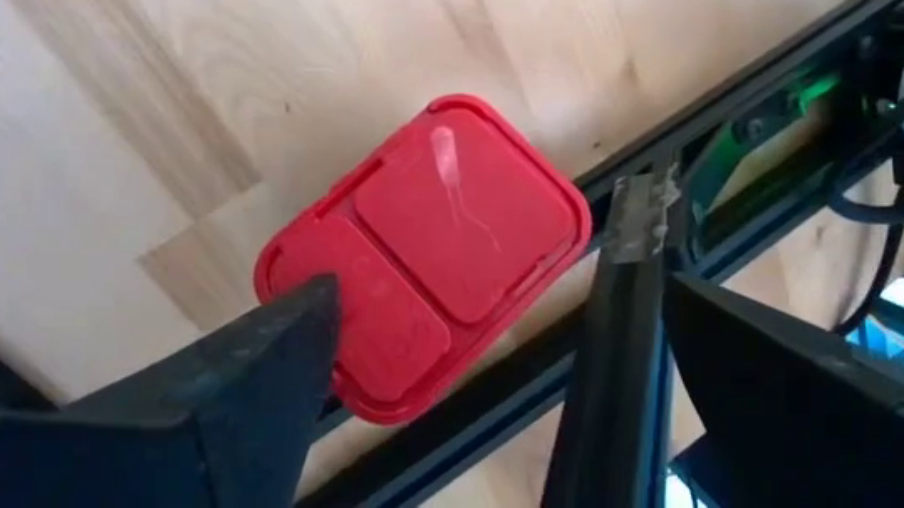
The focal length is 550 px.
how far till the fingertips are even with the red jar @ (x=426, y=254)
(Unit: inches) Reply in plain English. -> Along the gripper's pointing direction, the red jar @ (x=426, y=254) lies ahead of the fingertips by 0.5 in.
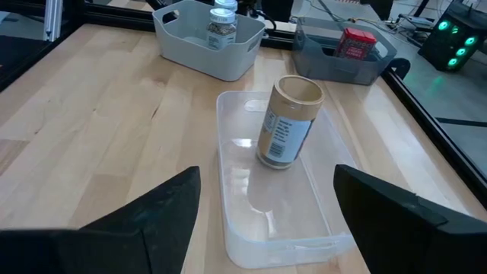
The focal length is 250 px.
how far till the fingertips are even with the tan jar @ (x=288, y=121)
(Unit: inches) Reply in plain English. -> Along the gripper's pointing direction, the tan jar @ (x=288, y=121) lies ahead of the fingertips by 6.7 in.
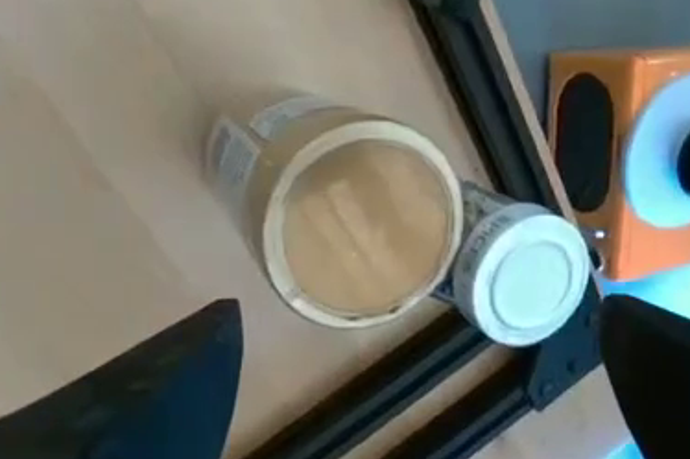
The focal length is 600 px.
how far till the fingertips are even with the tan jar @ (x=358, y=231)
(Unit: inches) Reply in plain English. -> Along the gripper's pointing direction, the tan jar @ (x=358, y=231) lies ahead of the fingertips by 2.7 in.
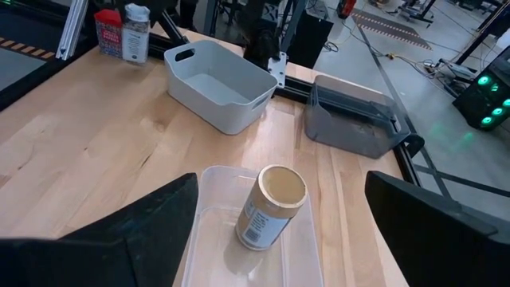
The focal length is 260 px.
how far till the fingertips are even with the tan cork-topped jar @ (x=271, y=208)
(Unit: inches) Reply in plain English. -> Along the gripper's pointing direction, the tan cork-topped jar @ (x=271, y=208) lies ahead of the fingertips by 5.3 in.
